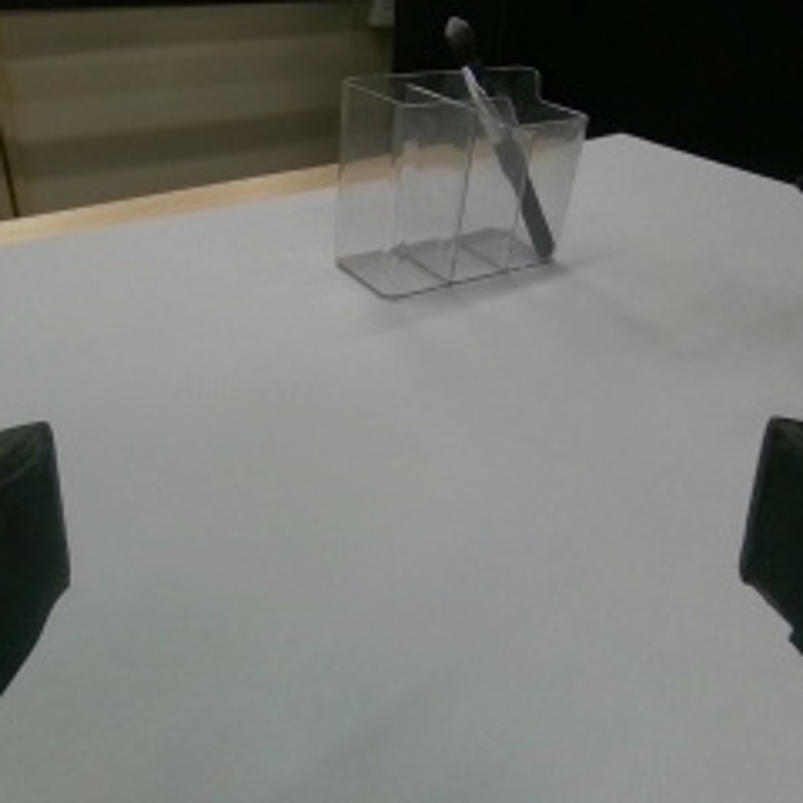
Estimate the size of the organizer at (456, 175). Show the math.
Physical span ≈ 13.1 cm
Edges: (339, 182), (570, 182)
Span in the image = 570 − 339 = 231 px
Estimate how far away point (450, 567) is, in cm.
23.6
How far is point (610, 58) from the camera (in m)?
1.213
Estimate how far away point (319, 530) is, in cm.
24.6
